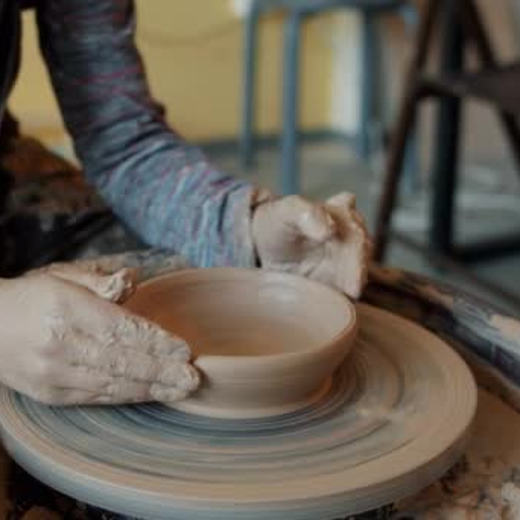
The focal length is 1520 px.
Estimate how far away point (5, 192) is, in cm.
110.5
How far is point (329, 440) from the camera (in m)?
0.837
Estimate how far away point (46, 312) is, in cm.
81.3
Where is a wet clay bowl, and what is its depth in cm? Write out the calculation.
Location: (251, 338)
Edge pixels: (126, 304), (342, 359)
Size in pixels = √((342 - 126)² + (359 - 304)²) = 223 px
True size ≈ 13.5 cm
Distance from the camera = focal length · true size / size in pixels = 1520 · 13.5 / 223 = 92.0 cm
